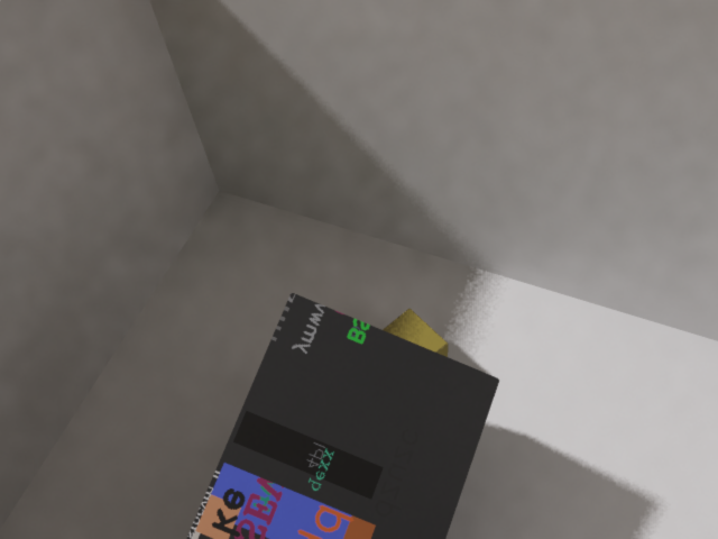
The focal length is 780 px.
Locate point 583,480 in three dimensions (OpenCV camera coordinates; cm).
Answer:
(11.5, 10.8, 40.2)

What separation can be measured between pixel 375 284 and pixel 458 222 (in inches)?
2.61

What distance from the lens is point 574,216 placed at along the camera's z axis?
1.315 ft

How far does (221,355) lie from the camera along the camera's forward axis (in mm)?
458

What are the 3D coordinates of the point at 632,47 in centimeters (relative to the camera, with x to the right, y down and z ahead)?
(10.6, -8.6, 30.6)

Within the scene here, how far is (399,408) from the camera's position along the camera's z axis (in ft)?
1.081

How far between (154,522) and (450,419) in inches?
7.06

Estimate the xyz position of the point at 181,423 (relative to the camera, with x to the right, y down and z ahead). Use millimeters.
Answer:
(-101, 87, 436)

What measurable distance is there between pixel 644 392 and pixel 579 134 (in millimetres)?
156

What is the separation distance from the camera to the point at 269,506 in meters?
0.313

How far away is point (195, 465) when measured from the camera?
16.61 inches

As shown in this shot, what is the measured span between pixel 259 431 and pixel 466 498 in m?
0.136

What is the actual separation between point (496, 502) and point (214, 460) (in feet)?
0.497

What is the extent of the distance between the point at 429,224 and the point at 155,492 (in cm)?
21.6

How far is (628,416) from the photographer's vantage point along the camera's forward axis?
419 mm

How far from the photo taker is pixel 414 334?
421mm

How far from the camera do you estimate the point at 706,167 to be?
1.118 ft

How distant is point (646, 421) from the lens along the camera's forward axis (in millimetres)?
416

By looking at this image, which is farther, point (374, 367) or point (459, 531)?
point (459, 531)
